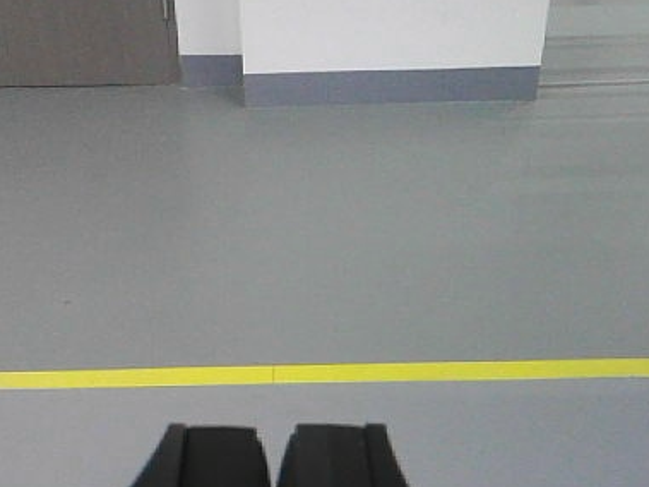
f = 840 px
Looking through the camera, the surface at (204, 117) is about 2.70 meters away.
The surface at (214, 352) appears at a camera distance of 1.62 meters.
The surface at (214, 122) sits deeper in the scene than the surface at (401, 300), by 0.89 meters.
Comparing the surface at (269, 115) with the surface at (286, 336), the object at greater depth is the surface at (269, 115).
